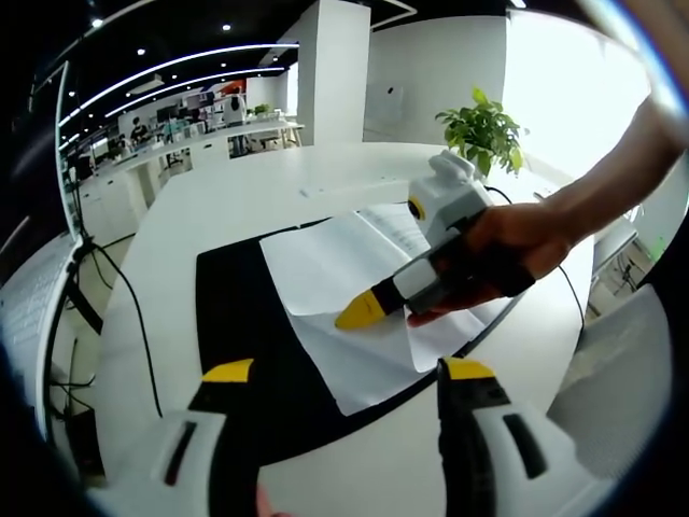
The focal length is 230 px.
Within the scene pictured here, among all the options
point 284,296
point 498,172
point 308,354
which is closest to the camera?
point 308,354

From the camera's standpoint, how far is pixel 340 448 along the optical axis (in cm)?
13.6

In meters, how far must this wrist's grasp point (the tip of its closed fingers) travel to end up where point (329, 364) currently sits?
0.094

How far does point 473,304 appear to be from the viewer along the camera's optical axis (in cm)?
18.3

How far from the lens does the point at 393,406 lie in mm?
167

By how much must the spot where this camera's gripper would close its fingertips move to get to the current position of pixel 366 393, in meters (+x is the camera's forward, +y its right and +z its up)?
(0.060, 0.013, -0.061)

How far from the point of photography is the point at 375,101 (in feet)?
9.592

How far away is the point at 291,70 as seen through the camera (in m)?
4.780

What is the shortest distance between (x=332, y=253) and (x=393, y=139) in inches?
130.06

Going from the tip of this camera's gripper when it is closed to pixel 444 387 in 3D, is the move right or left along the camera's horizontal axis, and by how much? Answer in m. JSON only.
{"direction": "right", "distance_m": 0.040}

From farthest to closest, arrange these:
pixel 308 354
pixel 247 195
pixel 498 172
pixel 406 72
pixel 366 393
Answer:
pixel 406 72 → pixel 498 172 → pixel 247 195 → pixel 308 354 → pixel 366 393

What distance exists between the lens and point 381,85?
2.706m

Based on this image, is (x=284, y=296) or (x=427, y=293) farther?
(x=284, y=296)

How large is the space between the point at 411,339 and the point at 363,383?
7.0cm

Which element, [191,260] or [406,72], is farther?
[406,72]

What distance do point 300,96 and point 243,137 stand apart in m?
1.807

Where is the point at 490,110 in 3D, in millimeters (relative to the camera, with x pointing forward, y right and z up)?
(611, 554, 574)

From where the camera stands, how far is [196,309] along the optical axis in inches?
9.27

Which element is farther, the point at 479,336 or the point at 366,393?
the point at 479,336

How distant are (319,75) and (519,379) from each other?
300.1 cm

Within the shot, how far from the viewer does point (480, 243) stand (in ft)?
0.537

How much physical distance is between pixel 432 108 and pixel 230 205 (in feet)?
9.507

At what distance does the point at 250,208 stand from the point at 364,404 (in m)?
0.431

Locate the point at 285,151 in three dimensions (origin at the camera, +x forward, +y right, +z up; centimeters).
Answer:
(90.8, -27.5, 47.7)

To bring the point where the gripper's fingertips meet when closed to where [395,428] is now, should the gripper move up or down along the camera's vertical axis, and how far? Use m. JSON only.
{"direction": "down", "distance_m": 0.086}

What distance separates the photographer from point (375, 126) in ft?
10.411

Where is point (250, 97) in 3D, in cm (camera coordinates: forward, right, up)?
(505.6, -289.9, 478.8)
